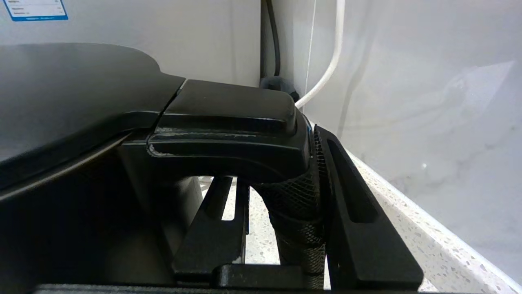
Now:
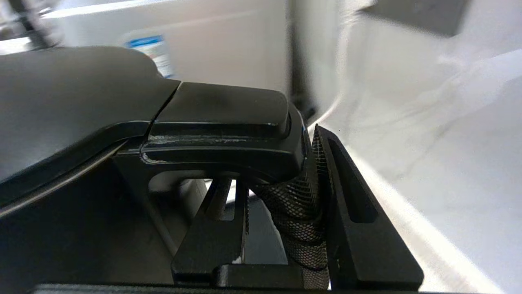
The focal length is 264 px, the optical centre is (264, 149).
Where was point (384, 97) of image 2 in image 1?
[408, 48]
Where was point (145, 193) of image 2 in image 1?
on the gripper
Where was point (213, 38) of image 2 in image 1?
out of view
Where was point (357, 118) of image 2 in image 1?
[357, 96]
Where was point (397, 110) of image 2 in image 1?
[434, 66]
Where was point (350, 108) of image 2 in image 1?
[344, 83]
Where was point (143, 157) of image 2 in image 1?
moved
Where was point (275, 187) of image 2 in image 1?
on the gripper
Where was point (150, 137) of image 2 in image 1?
moved
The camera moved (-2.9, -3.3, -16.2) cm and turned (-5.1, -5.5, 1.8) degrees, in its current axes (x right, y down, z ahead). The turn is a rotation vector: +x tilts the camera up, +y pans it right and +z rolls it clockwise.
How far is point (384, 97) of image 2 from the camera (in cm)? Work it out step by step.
In image 1: (408, 48)
Lens distortion: small
With the camera's turn undone = (408, 48) rotated by (5.1, 5.5, -1.8) degrees = (446, 7)
Parallax in y = 7 - 97 = -90 px
Pixels from centre = 7 - 149 = -142 px
Depth = (focal length × move down - pixels from centre × move ahead) / parallax = (264 × (-3.3) - (-142) × (-16.2)) / (-90) = (-871.2 - 2300.4) / (-90) = -3171.6 / (-90) = 35.2 cm
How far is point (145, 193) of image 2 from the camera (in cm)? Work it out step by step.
In image 1: it moves with the camera, so can't triangulate
Depth ≈ 9.4 cm
